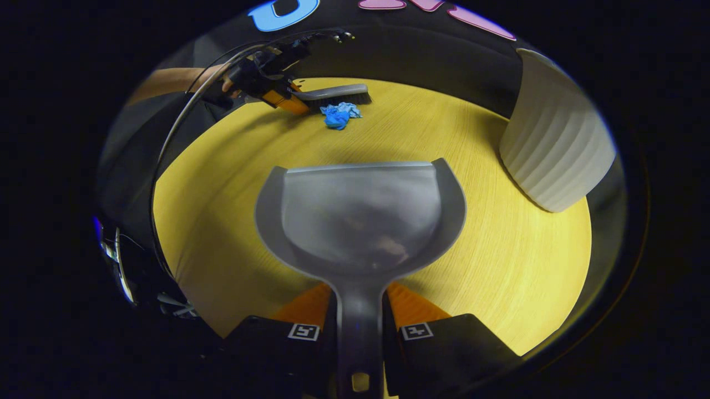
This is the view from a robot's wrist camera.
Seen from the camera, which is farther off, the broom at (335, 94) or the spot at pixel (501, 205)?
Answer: The broom at (335, 94).
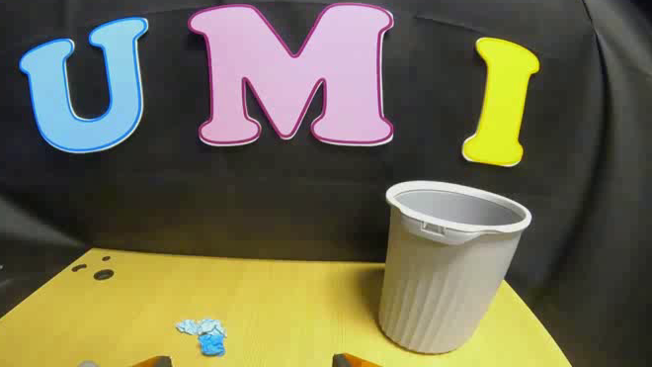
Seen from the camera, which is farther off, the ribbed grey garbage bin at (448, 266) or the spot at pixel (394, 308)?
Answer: The spot at pixel (394, 308).
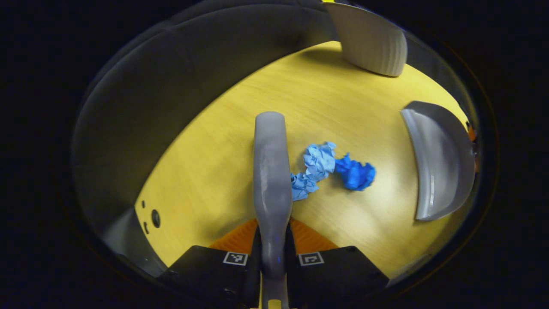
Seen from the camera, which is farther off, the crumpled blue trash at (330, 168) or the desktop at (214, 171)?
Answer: The desktop.
